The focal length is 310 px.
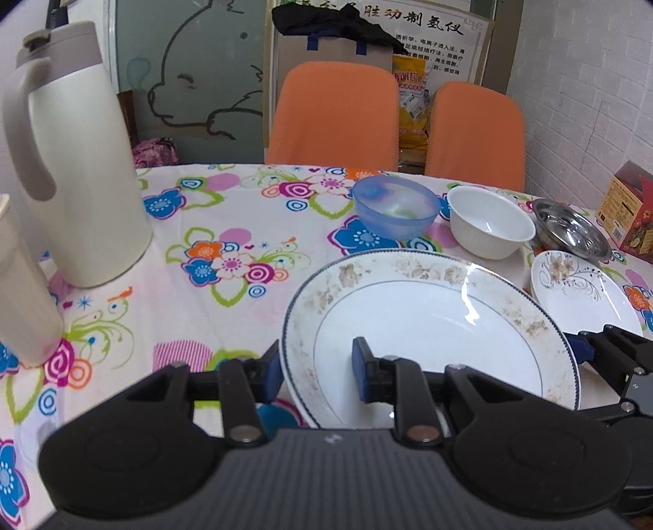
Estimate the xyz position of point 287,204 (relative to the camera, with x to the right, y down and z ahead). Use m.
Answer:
(-0.062, -0.084, 0.371)

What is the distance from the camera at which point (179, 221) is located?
32.8 centimetres

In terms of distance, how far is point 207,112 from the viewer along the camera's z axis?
3.988 feet

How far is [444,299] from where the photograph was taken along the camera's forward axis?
0.651 feet

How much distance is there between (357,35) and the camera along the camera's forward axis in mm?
833

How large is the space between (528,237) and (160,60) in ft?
5.222

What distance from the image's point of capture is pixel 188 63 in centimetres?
103.5

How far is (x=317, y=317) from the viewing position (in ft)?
0.529

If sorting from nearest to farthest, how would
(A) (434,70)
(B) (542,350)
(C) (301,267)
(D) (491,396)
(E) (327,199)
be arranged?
(D) (491,396) < (B) (542,350) < (C) (301,267) < (E) (327,199) < (A) (434,70)

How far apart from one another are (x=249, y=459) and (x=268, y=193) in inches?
14.70

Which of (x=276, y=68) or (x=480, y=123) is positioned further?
(x=276, y=68)

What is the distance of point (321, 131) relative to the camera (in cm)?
79.5

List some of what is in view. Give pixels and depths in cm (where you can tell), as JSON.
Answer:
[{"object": "flowered tablecloth", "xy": [229, 228], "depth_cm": 32.5}, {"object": "cream thermos jug", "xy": [78, 163]}, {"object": "large plate", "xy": [429, 326], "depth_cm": 18.6}, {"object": "white brick wall", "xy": [584, 90]}]

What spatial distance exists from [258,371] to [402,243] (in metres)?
0.258

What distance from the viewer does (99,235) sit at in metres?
0.218

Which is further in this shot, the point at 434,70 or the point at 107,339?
the point at 434,70

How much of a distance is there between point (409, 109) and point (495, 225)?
3.032 ft

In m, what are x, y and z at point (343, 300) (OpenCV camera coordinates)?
(0.003, 0.018, 0.183)
